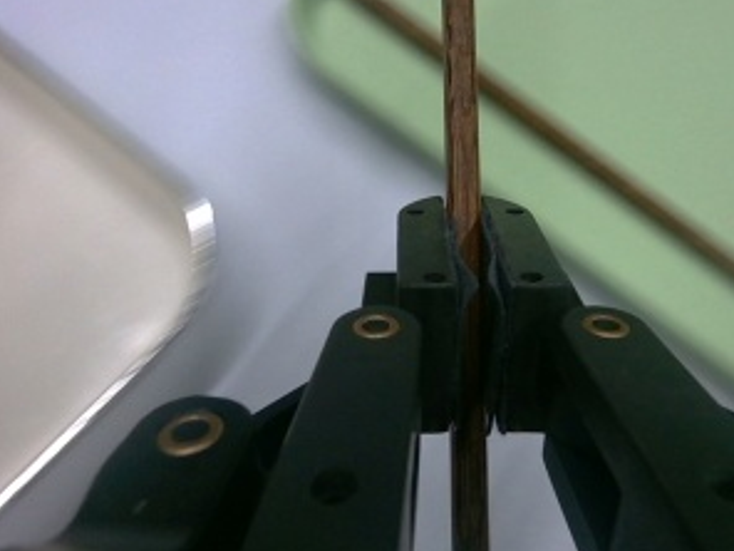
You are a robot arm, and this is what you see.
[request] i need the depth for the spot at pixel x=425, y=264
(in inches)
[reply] 3.5
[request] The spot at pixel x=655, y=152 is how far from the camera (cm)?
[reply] 16.6
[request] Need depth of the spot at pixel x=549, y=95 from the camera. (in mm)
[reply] 174
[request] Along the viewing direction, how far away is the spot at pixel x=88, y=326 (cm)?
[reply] 14.4
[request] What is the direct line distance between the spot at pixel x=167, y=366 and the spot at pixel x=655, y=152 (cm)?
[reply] 15.9
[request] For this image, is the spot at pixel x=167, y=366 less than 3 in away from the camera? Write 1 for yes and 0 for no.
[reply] 0
